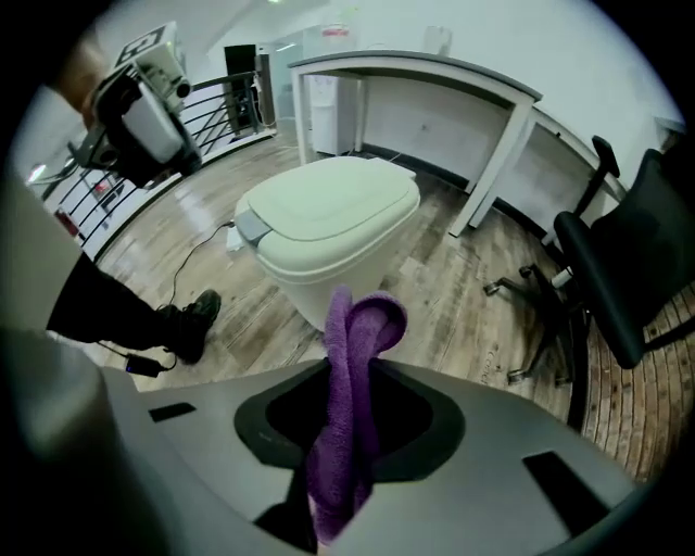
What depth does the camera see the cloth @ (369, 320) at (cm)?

approx. 10.9 centimeters

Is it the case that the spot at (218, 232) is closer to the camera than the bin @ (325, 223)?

nope

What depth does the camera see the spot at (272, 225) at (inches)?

approx. 6.6 inches

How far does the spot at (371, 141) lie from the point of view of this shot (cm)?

approx. 130.2 centimeters

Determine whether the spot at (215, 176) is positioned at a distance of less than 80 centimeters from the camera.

nope

